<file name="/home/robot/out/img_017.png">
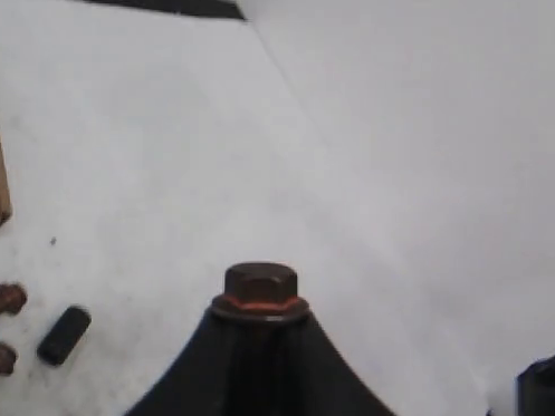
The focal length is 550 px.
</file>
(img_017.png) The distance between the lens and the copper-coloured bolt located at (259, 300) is 4.3 inches.
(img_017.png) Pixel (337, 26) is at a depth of 28.4 inches.
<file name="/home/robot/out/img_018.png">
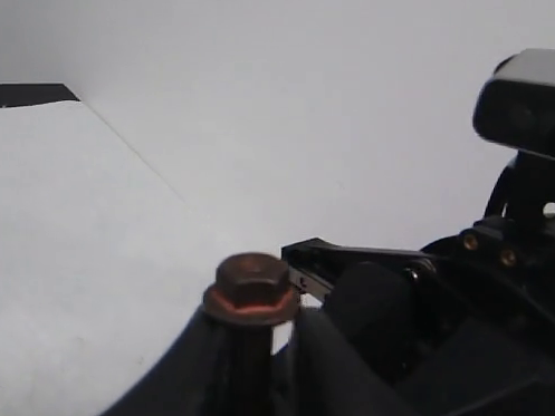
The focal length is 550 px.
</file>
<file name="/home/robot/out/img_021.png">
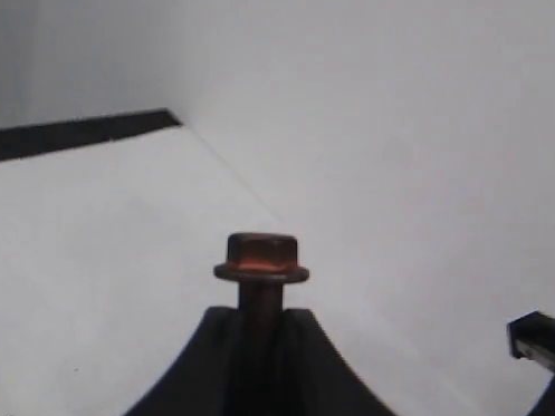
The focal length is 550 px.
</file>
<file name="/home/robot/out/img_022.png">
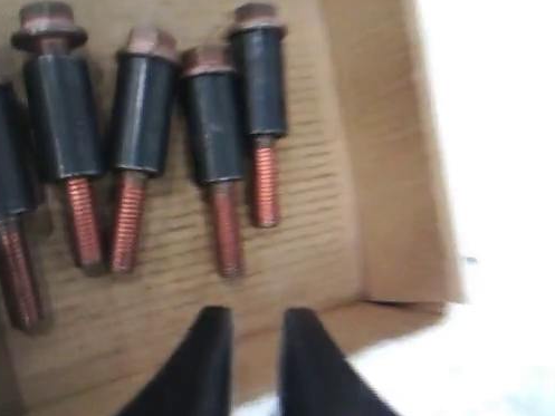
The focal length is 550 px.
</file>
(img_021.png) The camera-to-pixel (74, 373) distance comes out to 16.8 inches.
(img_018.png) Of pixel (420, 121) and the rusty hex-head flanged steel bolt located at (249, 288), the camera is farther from pixel (420, 121).
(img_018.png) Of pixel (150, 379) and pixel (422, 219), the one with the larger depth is pixel (422, 219).
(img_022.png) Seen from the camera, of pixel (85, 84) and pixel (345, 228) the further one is pixel (345, 228).
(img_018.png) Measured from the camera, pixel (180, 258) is 26.5 inches away.
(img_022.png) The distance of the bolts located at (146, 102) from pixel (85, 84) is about 0.8 inches.
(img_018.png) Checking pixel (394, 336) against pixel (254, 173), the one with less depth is pixel (394, 336).
